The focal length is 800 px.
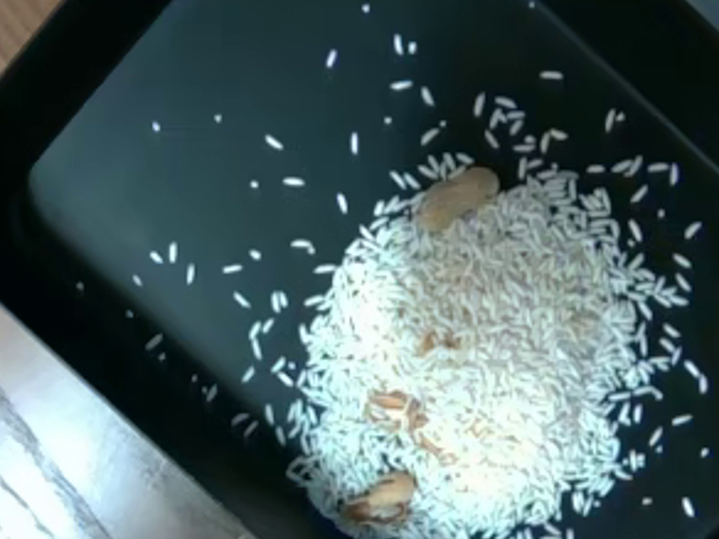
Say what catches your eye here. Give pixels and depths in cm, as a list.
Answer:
- black tray (92, 180): 25.9 cm

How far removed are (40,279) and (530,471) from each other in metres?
0.174

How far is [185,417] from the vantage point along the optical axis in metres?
0.257

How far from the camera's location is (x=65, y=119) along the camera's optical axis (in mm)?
254

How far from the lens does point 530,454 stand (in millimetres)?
268

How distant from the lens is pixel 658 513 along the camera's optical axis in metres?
0.274

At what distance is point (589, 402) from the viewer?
10.57 inches

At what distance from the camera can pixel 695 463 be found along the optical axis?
274 mm

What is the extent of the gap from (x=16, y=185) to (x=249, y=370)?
0.325 feet

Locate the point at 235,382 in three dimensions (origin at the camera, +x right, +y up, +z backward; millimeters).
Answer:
(-42, -38, -264)

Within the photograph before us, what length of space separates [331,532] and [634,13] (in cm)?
18.3

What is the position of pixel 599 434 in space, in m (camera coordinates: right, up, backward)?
(0.077, -0.054, -0.270)

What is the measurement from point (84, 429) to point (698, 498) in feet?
0.678

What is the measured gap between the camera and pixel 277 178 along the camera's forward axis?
26.2 cm

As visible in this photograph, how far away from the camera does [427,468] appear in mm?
266

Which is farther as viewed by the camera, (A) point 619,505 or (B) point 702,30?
(A) point 619,505
